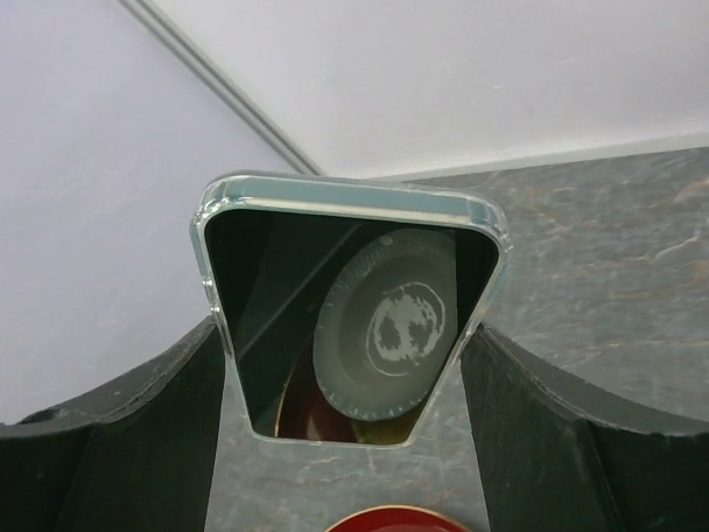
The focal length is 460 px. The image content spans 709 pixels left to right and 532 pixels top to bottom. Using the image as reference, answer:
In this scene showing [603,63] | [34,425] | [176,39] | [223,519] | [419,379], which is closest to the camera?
[34,425]

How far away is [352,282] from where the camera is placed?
11.8cm

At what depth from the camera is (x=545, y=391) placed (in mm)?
86

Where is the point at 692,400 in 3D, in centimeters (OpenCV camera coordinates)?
(24.3, 9.7, 32.5)

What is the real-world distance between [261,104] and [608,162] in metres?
0.590

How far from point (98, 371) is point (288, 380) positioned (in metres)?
0.709

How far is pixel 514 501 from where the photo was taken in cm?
9.8

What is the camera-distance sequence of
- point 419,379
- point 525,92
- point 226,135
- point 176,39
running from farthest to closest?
point 226,135, point 176,39, point 525,92, point 419,379

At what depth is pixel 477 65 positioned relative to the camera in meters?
0.527

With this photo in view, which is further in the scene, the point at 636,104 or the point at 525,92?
the point at 525,92

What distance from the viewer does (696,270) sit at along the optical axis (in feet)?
1.225

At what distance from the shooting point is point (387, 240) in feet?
0.343

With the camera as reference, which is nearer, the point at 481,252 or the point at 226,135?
the point at 481,252

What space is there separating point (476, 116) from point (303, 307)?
54.0 centimetres

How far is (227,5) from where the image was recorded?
646mm

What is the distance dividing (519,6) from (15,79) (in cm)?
67.5

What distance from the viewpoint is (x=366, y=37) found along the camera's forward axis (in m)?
0.573

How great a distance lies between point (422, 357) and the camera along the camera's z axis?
14.4 cm

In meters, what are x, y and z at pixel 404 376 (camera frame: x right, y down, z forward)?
(0.017, 0.037, 0.153)

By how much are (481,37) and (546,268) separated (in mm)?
261

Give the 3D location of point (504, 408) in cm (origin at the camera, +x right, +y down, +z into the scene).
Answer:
(3.4, 3.3, 10.3)

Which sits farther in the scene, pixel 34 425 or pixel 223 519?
pixel 223 519

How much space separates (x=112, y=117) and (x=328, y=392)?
2.397 feet
